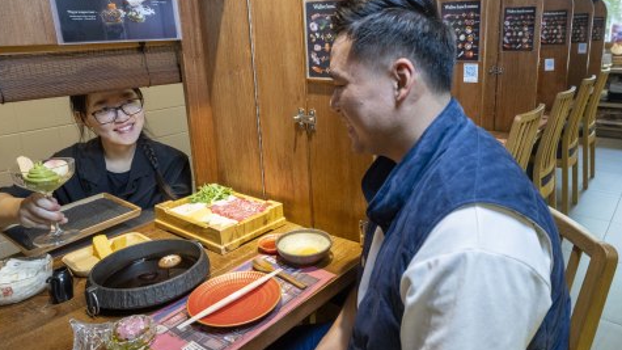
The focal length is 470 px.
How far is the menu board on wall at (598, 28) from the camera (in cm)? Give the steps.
Endpoints: (599, 17), (598, 40)
Real size ≈ 27.3 cm
Size in the image = √((599 - 598)² + (40 - 17)²) = 23 px
Distance = focal length × real size / size in the image = 470 × 27.3 / 23 = 557.9 cm
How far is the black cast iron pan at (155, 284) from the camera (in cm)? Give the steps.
Endpoints: (84, 292), (209, 258)
Real size ≈ 36.2 cm
Size in the image = √((209 - 84)² + (292 - 258)²) = 130 px
Distance = focal length × real size / size in the image = 470 × 36.2 / 130 = 130.9 cm
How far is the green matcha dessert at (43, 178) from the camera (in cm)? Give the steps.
Endpoints: (21, 178), (61, 178)
Real size ≈ 11.6 cm
Size in the image = 61 - 21 = 40 px
Distance = focal length × real size / size in the image = 470 × 11.6 / 40 = 136.3 cm
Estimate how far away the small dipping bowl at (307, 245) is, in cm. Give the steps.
Endpoints: (275, 246), (332, 246)
Real size ≈ 18.2 cm
Size in the image = 332 - 275 = 57 px
Distance = focal length × real size / size in the image = 470 × 18.2 / 57 = 150.1 cm
